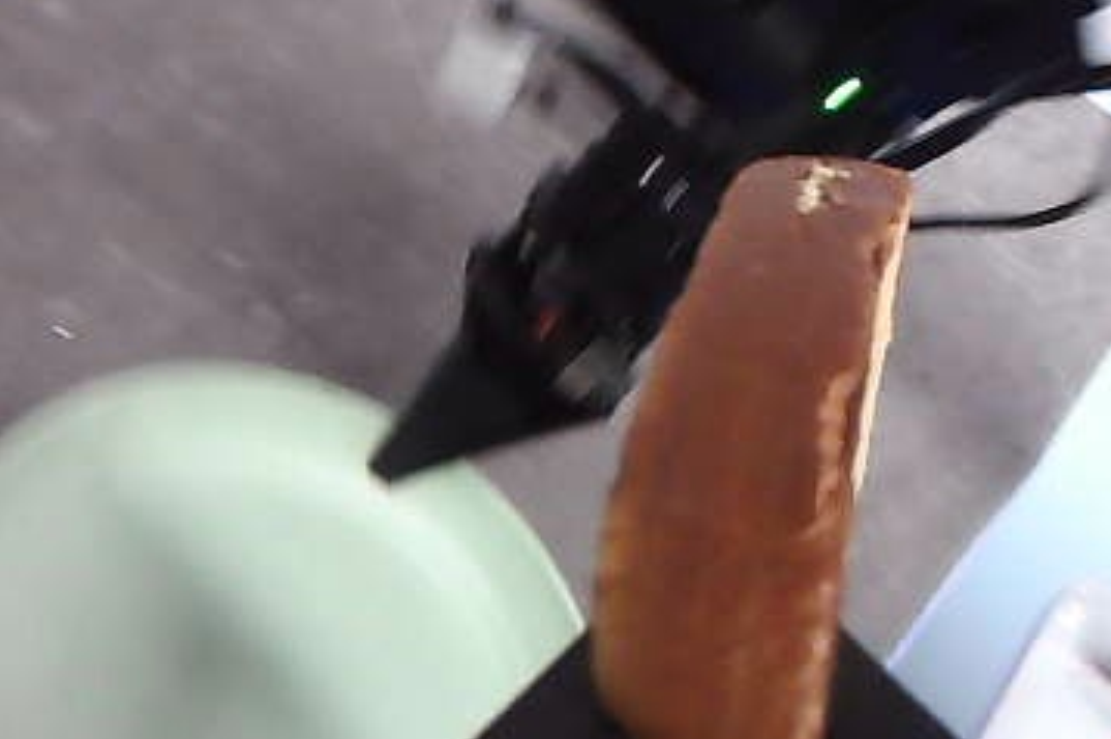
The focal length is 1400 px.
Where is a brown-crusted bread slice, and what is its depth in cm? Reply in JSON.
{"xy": [746, 442], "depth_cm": 9.5}
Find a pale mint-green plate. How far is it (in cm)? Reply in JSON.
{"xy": [197, 644], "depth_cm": 47.5}
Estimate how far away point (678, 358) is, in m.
0.102
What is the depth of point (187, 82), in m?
0.678
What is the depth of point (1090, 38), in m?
0.377
